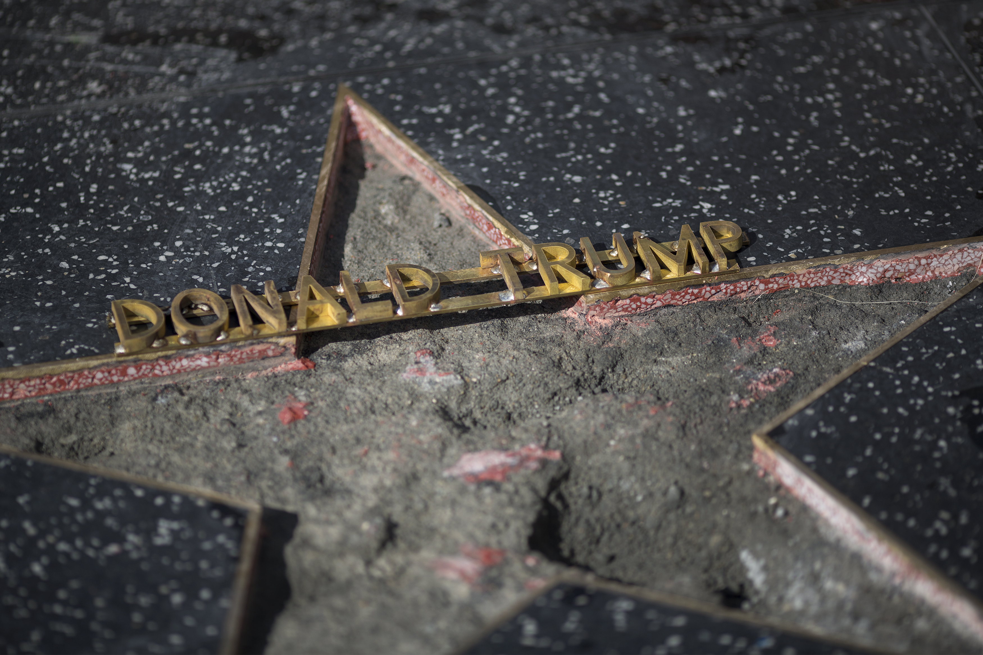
The distance from the camera to the brass lettering 'donald trump' is seventy-one centimetres.
In reality, the gold letter located at (670, 257) is five centimetres wide.
Measured along its longest side, the brass lettering 'donald trump' is about forty-two centimetres.
